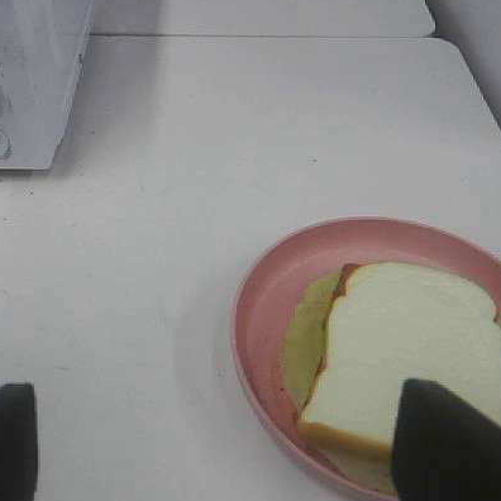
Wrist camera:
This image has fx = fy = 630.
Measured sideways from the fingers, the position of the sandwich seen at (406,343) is 115 mm right.
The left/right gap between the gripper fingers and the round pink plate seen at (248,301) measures 27 mm right.
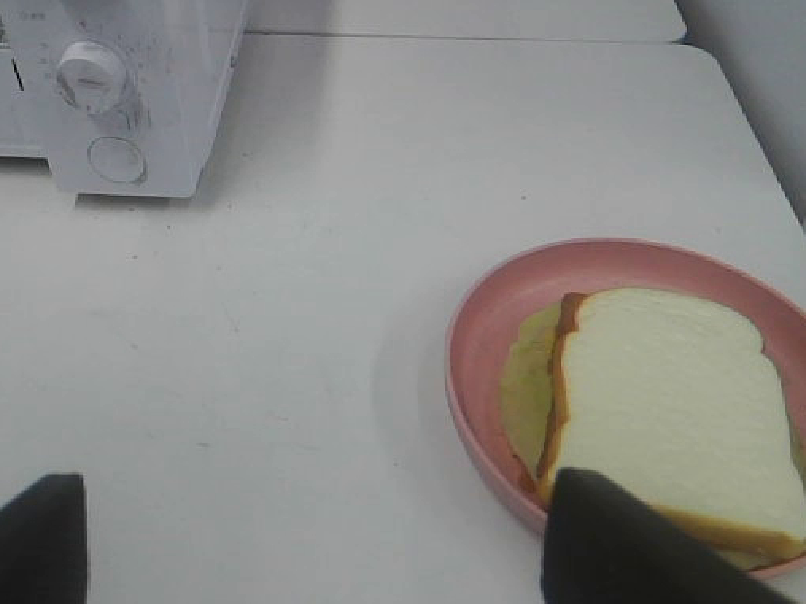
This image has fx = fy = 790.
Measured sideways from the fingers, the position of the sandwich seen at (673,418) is 168 mm right.
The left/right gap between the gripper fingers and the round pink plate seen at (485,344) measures 101 mm right.
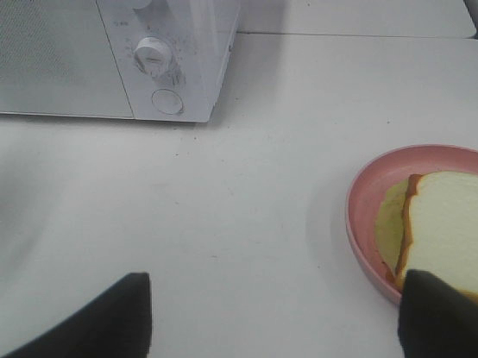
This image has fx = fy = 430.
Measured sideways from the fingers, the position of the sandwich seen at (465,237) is 166 mm right.
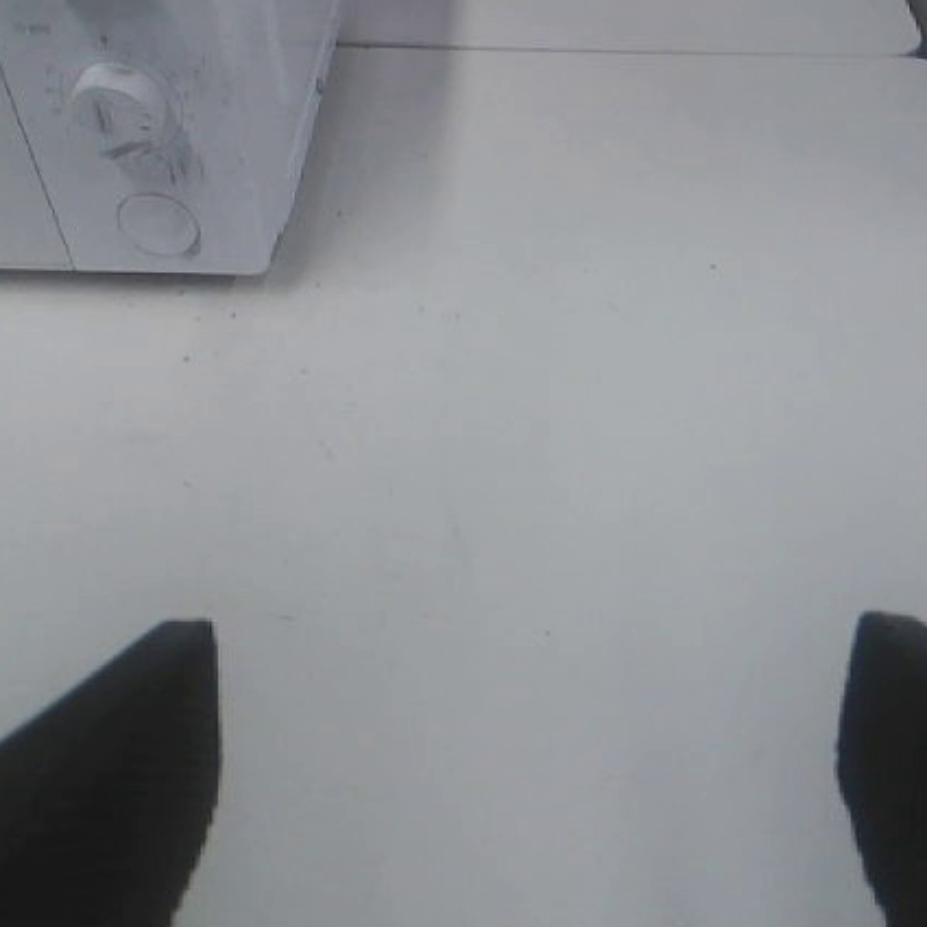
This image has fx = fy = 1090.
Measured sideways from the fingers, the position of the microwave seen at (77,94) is 173 mm left.
